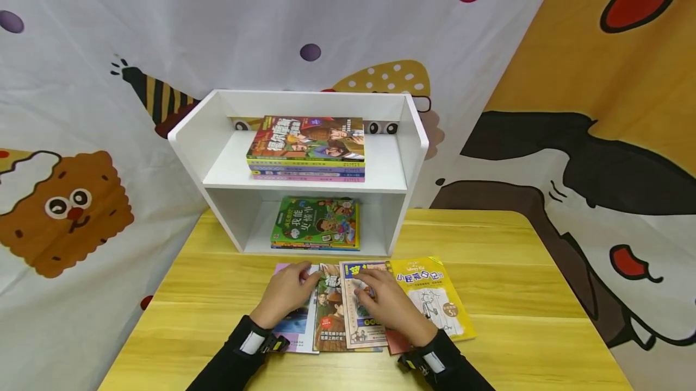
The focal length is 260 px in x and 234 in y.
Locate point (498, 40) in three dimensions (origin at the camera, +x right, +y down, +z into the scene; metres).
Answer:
(0.256, -0.286, 0.424)

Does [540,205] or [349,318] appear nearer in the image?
[349,318]

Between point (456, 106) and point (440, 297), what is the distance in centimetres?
46.7

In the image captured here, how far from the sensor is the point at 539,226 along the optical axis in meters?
0.744

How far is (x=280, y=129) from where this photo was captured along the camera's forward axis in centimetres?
49.0

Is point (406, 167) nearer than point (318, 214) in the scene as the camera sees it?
Yes

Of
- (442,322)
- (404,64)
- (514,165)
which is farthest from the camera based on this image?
(514,165)

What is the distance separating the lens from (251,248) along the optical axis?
67.9 centimetres

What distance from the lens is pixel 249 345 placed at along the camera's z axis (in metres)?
0.419

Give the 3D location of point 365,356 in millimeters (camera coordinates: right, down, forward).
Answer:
(42, 356, 508)

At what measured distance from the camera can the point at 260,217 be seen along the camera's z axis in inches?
29.84

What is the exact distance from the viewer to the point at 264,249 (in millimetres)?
683

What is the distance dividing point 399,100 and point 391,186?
0.673ft

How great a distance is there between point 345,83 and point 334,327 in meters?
0.557

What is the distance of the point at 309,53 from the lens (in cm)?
46.5

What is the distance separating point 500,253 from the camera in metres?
0.695

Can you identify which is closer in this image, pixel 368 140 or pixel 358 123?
pixel 358 123

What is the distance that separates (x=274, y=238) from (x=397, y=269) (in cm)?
32.3

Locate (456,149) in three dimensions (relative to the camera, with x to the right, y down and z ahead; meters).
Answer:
(0.271, -0.124, 0.617)

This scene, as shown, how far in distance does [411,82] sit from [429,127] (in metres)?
0.113

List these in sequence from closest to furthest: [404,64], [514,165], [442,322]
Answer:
[404,64]
[442,322]
[514,165]

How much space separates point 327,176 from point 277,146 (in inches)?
4.16

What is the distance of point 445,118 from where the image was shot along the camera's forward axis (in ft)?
1.782
